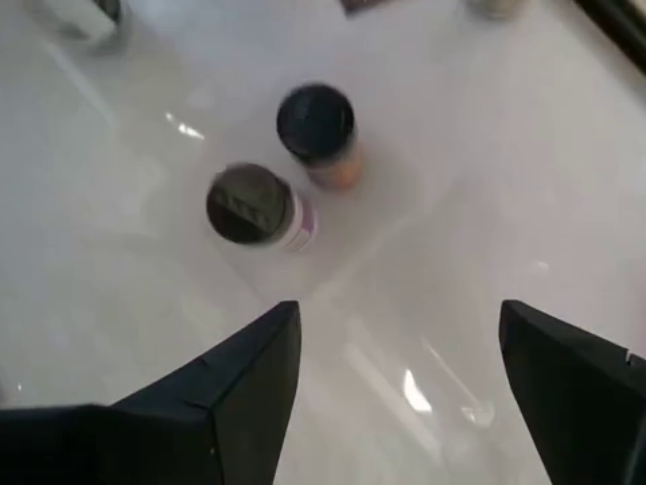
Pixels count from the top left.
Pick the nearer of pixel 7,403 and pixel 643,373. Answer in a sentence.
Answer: The closer one is pixel 643,373.
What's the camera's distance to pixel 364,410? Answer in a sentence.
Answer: The depth is 34 cm.
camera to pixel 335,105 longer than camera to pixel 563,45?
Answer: No
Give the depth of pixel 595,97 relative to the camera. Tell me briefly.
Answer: About 33 cm.
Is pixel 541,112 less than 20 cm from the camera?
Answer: No
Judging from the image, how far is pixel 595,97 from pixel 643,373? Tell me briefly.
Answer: About 34 cm, straight-line.
